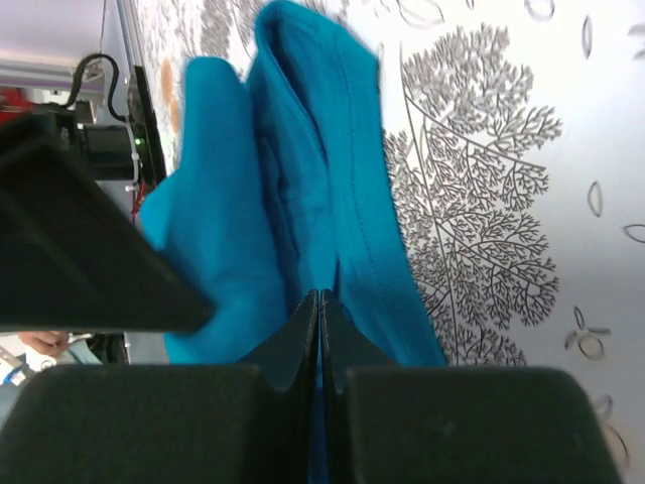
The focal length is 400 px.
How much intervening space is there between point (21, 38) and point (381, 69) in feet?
2.416

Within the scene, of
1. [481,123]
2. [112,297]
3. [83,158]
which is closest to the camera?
[481,123]

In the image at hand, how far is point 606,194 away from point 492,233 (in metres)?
0.030

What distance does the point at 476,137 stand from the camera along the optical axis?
0.114 m

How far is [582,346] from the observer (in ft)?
0.319

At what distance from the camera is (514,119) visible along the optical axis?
0.344 ft

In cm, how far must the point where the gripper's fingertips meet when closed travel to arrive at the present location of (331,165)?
5.3

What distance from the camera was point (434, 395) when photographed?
32 millimetres

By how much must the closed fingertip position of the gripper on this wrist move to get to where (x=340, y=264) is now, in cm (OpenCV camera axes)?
(0.8, -1.2, 1.4)

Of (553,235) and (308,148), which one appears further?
(308,148)

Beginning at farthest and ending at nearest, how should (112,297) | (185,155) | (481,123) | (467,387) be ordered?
(185,155), (112,297), (481,123), (467,387)

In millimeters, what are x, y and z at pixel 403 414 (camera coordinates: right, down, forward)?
(6, 13, 31)

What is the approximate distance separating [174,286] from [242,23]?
6.54 inches

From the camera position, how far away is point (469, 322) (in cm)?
12.4

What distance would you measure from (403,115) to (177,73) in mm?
272

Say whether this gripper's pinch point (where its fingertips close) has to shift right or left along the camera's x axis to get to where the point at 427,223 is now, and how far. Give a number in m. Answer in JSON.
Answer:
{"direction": "right", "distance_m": 0.037}

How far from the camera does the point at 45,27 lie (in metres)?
0.612

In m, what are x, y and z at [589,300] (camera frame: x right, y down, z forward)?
(0.064, 0.013, 0.095)

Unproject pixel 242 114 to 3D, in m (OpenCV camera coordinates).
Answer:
(-0.036, -0.059, 0.175)

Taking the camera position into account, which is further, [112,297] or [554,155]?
[112,297]

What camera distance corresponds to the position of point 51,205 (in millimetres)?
130

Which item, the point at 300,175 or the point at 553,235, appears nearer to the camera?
the point at 553,235

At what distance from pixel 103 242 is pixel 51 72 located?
73.2 centimetres

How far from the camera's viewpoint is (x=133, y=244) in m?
0.140

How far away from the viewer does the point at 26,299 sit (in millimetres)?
123

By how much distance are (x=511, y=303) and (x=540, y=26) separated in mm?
72

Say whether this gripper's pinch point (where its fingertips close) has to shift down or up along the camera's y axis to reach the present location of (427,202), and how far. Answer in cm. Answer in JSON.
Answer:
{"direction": "up", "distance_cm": 3.4}
